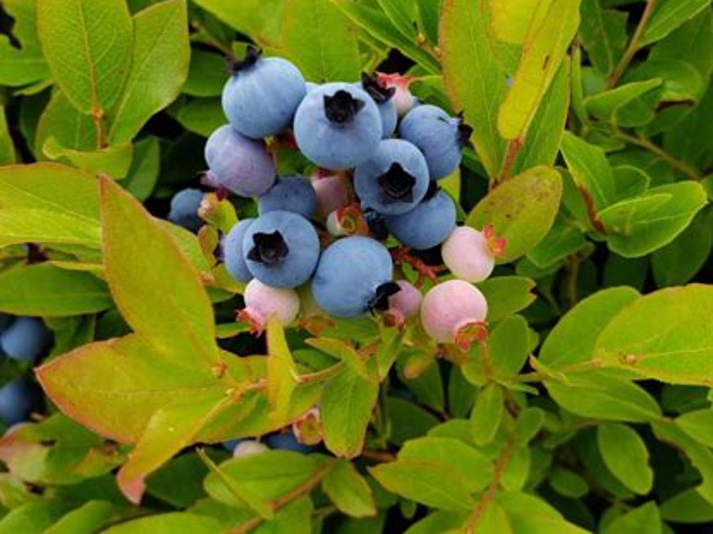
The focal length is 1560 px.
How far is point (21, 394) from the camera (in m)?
0.284
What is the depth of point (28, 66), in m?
0.264
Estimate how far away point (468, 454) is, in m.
0.227
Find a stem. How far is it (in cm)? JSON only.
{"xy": [639, 26], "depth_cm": 22.7}
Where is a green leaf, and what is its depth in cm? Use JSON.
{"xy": [473, 69], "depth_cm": 18.9}
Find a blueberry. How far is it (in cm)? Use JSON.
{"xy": [337, 126], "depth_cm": 17.0}
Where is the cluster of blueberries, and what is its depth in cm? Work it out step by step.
Pixel: (342, 201)
Edge pixels: (222, 102), (483, 318)
Span in the image = sqrt((483 - 222)^2 + (318 - 102)^2) = 339 px
Physical span ≈ 3.9 cm
Distance = focal length * physical span / span in the image = 1560 * 3.9 / 339 = 17.9 cm
